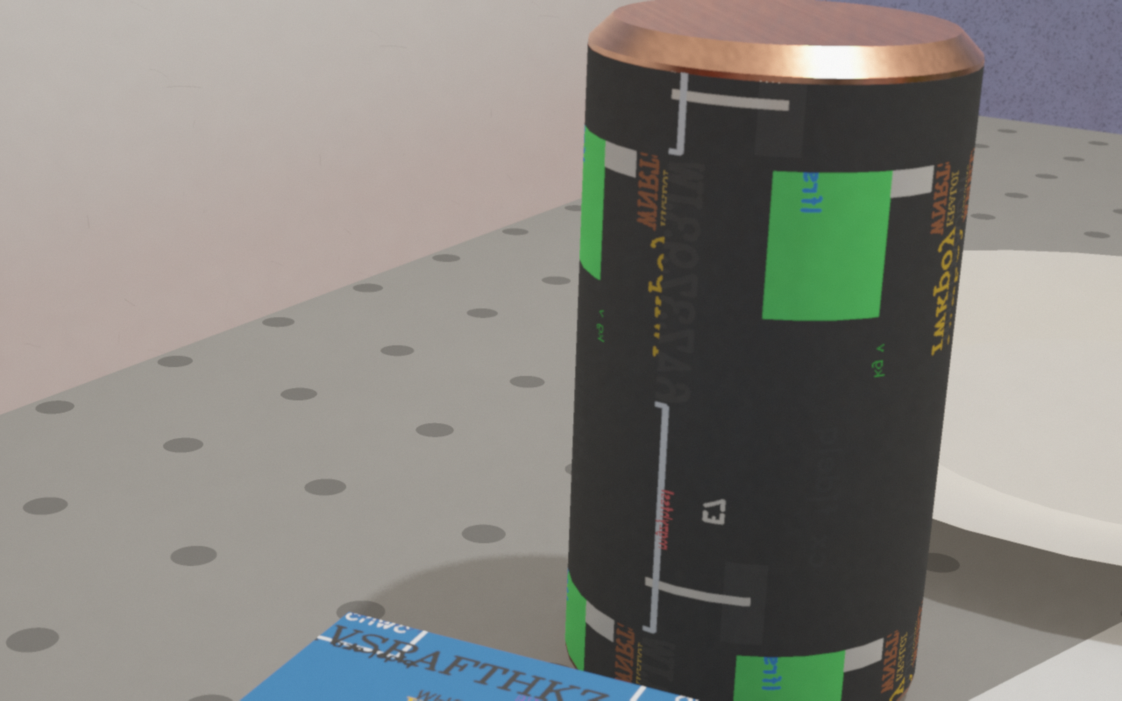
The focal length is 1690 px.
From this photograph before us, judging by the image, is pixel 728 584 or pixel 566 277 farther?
pixel 566 277

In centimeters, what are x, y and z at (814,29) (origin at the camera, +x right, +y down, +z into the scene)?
(4.1, -5.2, 27.2)

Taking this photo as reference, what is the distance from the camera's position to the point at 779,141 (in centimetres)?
25.6

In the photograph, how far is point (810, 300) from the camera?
10.38 inches

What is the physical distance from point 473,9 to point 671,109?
19.27 inches

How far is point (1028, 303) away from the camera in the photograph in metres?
0.519

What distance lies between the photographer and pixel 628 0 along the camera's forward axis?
851 mm

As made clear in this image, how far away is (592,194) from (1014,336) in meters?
0.258

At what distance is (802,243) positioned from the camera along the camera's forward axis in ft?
0.855

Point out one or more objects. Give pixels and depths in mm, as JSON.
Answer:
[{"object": "can", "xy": [764, 343], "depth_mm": 266}]

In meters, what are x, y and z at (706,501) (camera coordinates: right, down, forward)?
(0.024, 0.025, 0.277)

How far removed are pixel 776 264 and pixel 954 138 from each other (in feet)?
0.117

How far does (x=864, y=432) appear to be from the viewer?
274 millimetres

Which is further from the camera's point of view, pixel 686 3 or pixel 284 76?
pixel 284 76

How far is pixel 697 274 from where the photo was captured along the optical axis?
0.872 ft

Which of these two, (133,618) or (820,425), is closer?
(820,425)

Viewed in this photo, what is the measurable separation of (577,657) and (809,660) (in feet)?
0.149

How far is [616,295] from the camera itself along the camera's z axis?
0.912 feet
